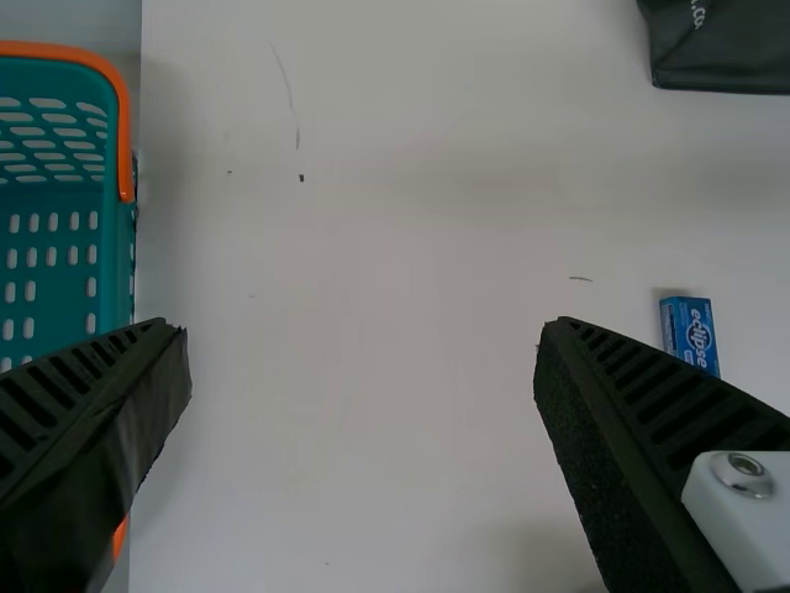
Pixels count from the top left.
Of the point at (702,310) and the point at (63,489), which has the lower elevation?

point at (702,310)

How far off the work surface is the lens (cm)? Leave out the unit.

38.0

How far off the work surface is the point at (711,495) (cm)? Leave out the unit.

32.2

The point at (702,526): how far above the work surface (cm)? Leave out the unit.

32.0

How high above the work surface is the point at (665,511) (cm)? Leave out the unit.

31.8

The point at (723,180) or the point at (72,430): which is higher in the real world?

point at (72,430)

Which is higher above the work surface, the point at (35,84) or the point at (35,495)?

point at (35,495)

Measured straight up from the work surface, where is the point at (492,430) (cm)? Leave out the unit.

0.0

